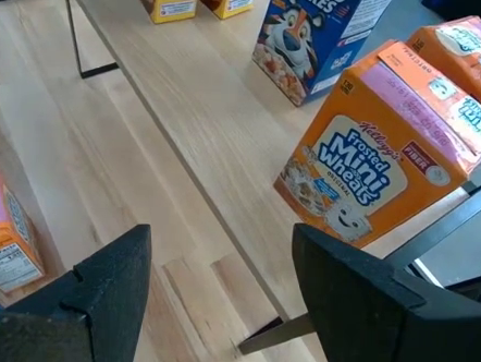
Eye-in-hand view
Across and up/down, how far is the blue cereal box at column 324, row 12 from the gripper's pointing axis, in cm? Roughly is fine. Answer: Right 8 cm, then up 8 cm.
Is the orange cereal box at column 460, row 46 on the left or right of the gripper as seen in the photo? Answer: Right.
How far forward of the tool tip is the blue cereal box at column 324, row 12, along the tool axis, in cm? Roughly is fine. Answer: 18 cm.
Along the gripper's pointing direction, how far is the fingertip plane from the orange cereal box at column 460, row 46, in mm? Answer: 97 mm.
